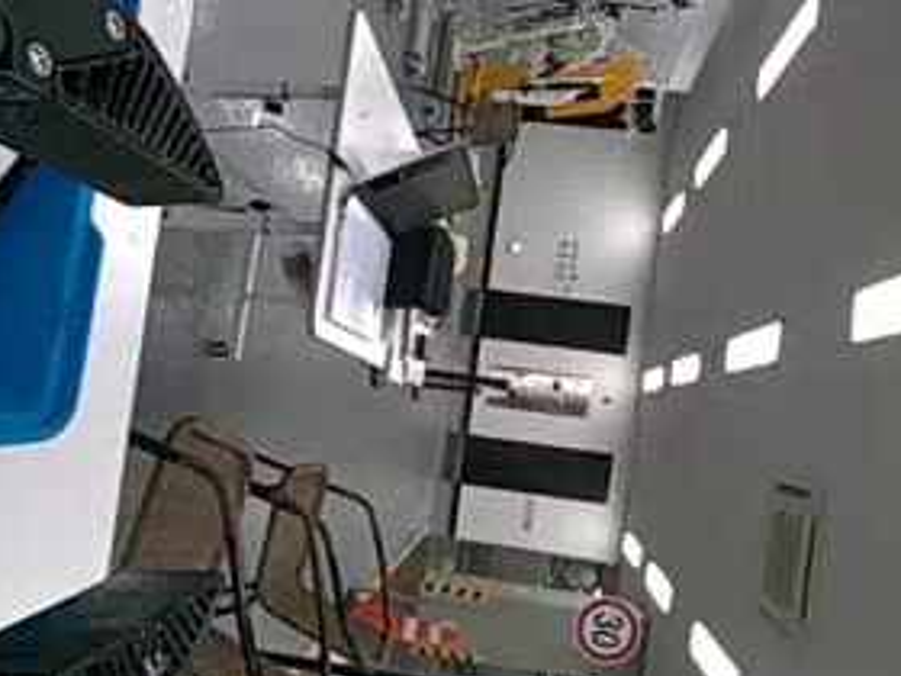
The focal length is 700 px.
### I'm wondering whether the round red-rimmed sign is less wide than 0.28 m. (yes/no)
No.

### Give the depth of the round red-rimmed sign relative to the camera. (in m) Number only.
4.79

